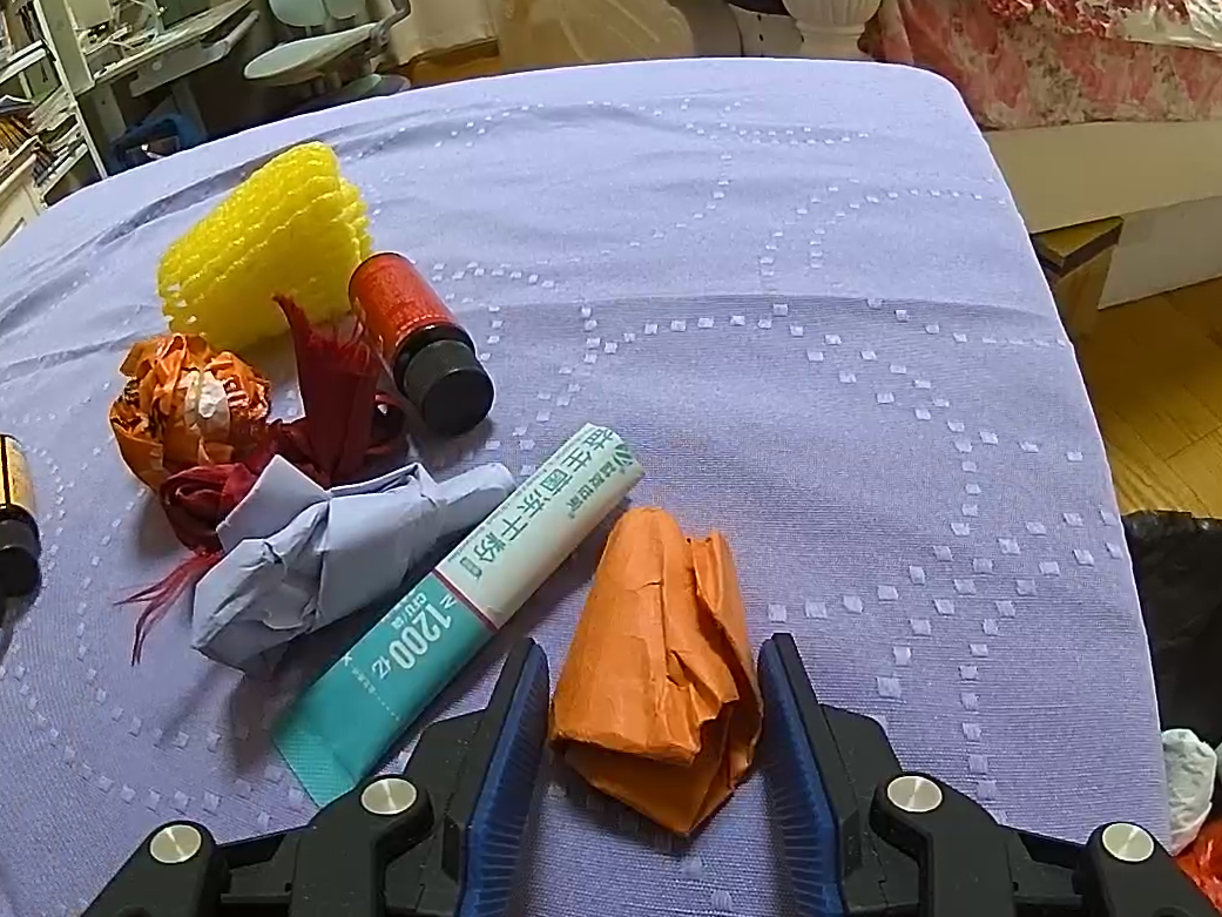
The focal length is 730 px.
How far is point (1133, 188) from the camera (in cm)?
84.0
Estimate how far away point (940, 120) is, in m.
0.273
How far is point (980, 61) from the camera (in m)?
0.606
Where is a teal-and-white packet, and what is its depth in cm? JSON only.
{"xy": [477, 594], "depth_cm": 13.0}
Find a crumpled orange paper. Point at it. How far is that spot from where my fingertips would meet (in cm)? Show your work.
Where the fingertips would meet: pixel (661, 683), depth ≈ 12.9 cm
Crumpled orange paper: pixel (664, 594), depth ≈ 11.8 cm
Forward = object depth − fingertip depth = 11.8 − 12.9 = -1.1 cm
Right of the fingertips ≈ 0.1 cm
Down from the fingertips ≈ -1.8 cm
Straight-line distance = √(forward² + right² + down²) = √((-1.1)² + 0.1² + (-1.8)²) = 2.1 cm
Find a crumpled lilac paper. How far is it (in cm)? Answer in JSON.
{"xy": [324, 559], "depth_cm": 12.4}
